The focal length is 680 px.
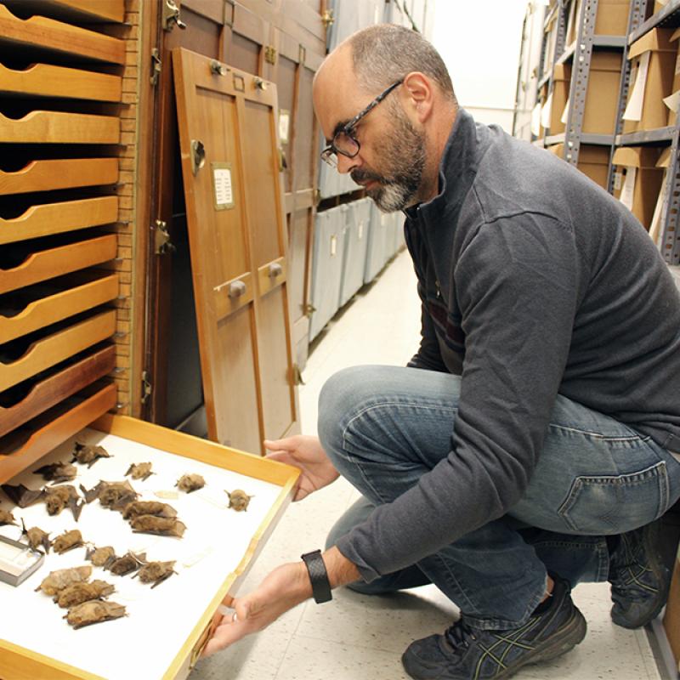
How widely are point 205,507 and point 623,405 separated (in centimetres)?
79

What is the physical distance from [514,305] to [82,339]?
849 millimetres

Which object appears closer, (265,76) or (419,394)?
(419,394)

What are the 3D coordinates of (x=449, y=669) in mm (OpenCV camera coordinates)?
(206, 622, 1283)

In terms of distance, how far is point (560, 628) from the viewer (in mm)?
1294

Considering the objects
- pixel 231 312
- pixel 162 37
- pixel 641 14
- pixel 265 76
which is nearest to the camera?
pixel 162 37

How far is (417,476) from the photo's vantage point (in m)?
1.20

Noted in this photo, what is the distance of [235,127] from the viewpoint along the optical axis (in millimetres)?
1740

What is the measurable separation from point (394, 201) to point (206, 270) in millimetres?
500

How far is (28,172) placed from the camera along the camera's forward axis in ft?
3.65

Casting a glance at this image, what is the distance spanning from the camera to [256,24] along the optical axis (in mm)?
1915

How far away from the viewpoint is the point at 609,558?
139cm

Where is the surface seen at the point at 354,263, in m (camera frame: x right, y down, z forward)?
(0.09, -0.48, 4.27)

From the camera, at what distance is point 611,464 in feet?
3.71

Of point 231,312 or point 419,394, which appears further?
point 231,312

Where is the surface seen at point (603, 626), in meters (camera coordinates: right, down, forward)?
(0.58, 0.63, 1.49)

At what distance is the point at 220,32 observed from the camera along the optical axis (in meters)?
1.71

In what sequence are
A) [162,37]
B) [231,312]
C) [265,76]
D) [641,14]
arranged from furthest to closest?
1. [641,14]
2. [265,76]
3. [231,312]
4. [162,37]

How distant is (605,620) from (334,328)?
2.61 m

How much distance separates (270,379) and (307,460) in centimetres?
59

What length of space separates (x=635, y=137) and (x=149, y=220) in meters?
1.85

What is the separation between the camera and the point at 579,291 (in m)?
1.05

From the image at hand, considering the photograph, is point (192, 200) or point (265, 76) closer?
point (192, 200)
